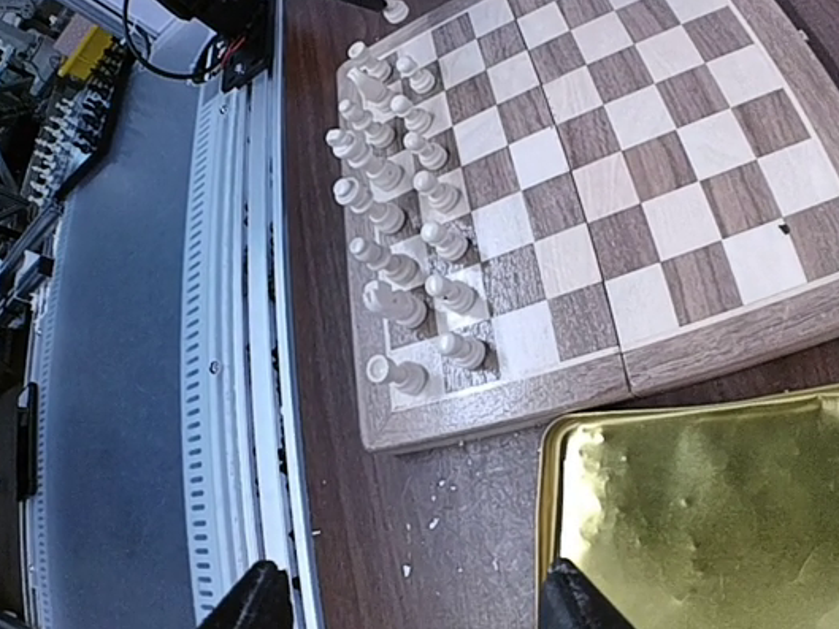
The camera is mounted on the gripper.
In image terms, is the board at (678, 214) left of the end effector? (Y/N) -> N
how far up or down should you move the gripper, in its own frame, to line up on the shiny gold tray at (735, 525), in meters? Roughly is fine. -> down 0.08
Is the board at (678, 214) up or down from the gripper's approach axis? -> up
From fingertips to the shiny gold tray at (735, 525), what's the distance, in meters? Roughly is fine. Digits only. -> 0.18
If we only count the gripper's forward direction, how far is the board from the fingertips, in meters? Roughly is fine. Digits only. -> 0.15
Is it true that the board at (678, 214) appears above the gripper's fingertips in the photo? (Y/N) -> Y
